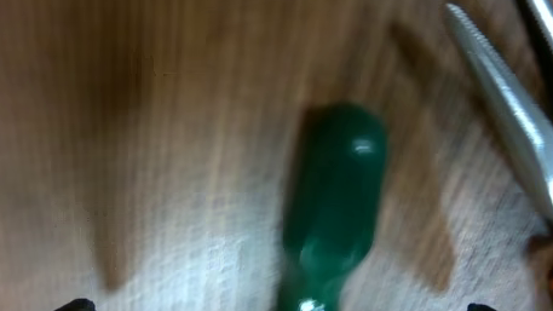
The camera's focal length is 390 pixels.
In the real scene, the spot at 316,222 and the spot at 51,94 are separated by 0.060 metres, point to point.
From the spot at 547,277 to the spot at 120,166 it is 0.110 metres.
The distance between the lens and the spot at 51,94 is 0.082 metres.
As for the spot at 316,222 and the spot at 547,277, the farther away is the spot at 547,277.
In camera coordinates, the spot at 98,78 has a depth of 0.081 metres.
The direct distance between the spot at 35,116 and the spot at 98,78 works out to 0.017 metres.
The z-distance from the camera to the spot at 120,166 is 0.088 metres.
